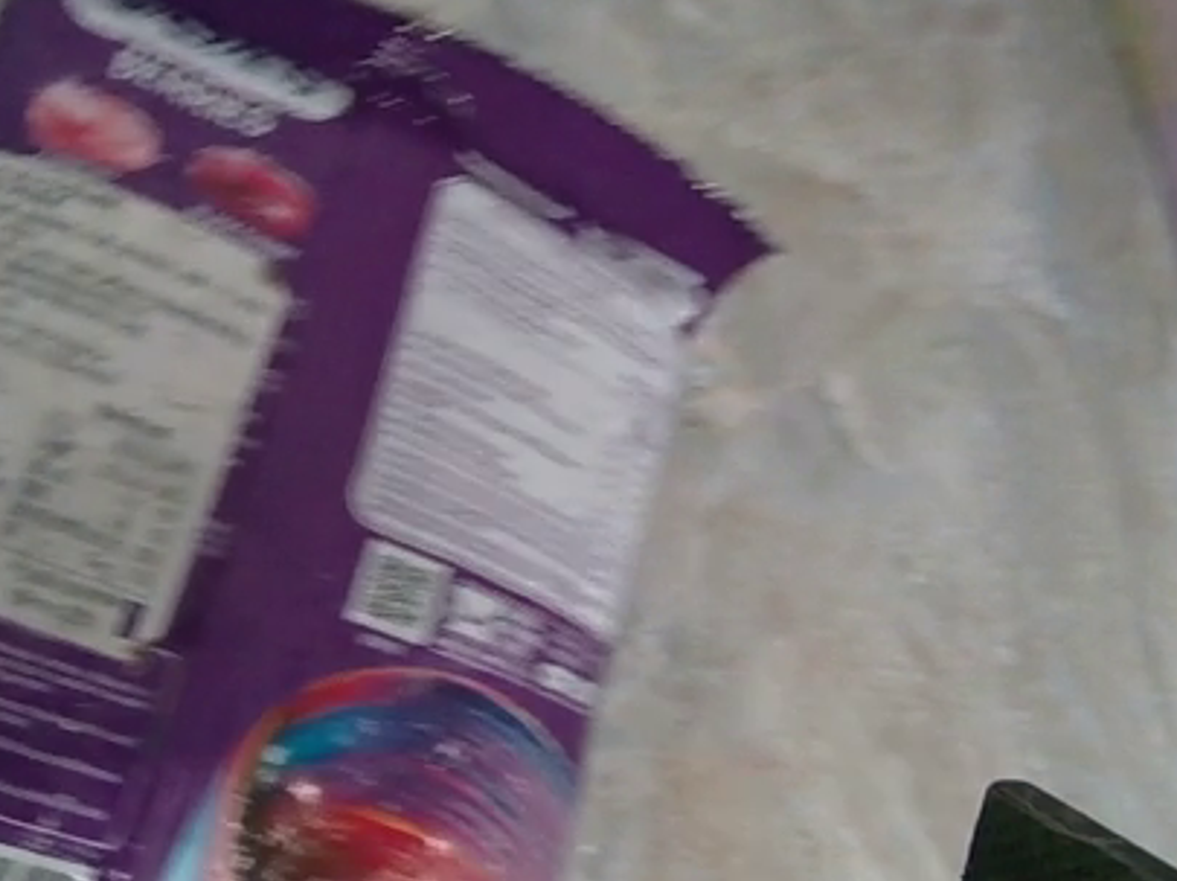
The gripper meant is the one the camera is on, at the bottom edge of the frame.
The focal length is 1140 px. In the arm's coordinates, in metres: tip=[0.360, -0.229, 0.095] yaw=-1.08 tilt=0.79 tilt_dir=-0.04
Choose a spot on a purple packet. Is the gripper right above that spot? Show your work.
Purple packet: at (199, 539)
Going straight down, the gripper lands at: (255, 787)
Gap right in the image ~ -0.008 m
Gap up in the image ~ 0.032 m
Image right, in the arm's axes = (cos(yaw), sin(yaw)) = (cos(-1.08), sin(-1.08)) = (0.471, -0.882)
Image up, in the arm's axes = (-sin(yaw), cos(yaw)) = (0.882, 0.471)
Move = gap right * image right + gap up * image up = -0.008 * (0.471, -0.882) + 0.032 * (0.882, 0.471) = (0.024, 0.022) m
New position = tip + move = (0.360, -0.229) + (0.024, 0.022) = (0.384, -0.207) m
Length of the move = sqrt(0.024**2 + 0.022**2) = 0.033 m
Lined up (within 0.02 m)? 0.033 >= 0.02, so no
